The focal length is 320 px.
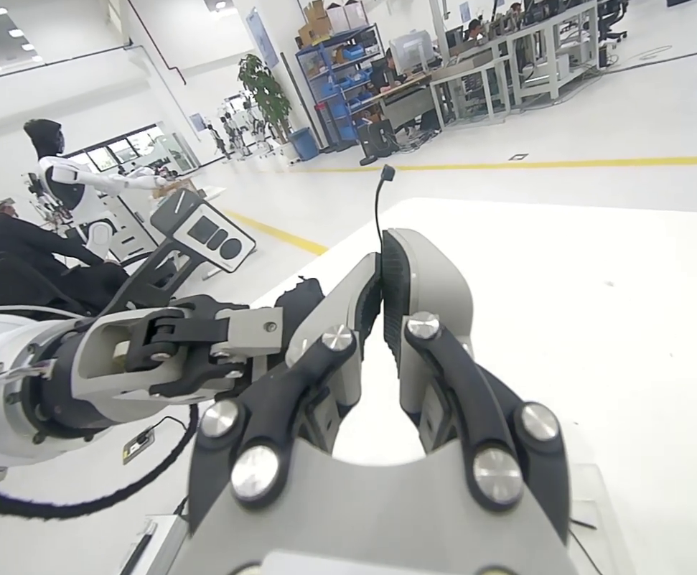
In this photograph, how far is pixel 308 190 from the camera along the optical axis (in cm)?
391.8

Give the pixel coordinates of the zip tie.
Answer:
(378, 213)

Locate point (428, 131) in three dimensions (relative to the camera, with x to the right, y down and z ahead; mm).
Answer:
(1105, -2138, 4023)

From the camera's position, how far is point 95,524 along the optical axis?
134.5 centimetres

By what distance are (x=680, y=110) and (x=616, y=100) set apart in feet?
2.29

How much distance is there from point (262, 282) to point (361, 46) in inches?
154.27

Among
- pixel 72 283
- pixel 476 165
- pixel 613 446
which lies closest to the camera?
pixel 613 446

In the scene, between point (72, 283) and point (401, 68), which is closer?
point (72, 283)

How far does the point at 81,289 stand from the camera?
198.3 centimetres

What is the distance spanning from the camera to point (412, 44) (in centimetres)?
373.7

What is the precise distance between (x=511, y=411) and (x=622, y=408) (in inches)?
10.81

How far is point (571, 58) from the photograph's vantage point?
3.30m

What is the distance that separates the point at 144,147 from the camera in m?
6.11

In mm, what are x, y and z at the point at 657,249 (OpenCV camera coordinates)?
(381, -47, 353)

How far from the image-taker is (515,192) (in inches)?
79.75

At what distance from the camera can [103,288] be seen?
2.11 metres

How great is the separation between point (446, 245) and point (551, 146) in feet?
8.45

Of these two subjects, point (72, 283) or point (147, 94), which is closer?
point (72, 283)
